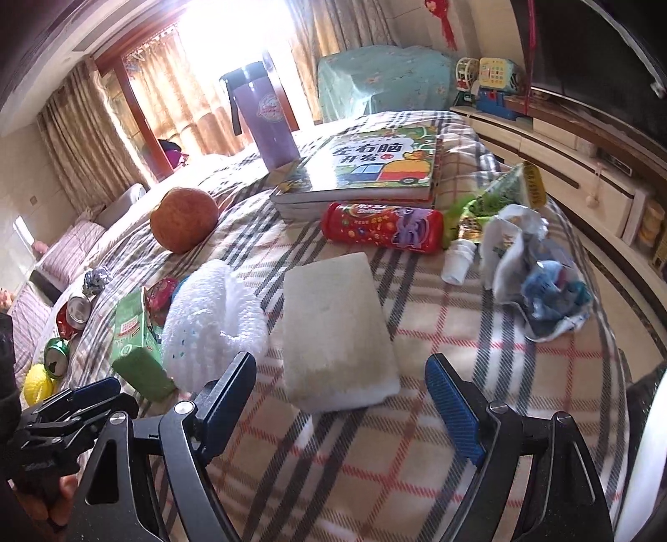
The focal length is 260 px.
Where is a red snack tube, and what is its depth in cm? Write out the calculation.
Pixel: (381, 227)
Opposite edges: (380, 246), (384, 204)
Apparent size = √((384 - 380)² + (246 - 204)²) = 42 px
True size ≈ 3.0 cm
Distance from the camera = focal length · true size / apparent size = 260 · 3.0 / 42 = 18.6 cm
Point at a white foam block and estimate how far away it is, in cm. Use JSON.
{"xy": [333, 325], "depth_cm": 11.5}
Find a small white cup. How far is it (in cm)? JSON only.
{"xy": [458, 260], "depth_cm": 14.5}
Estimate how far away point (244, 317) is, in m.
0.139
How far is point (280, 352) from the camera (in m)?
0.148
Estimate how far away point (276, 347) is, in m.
0.152
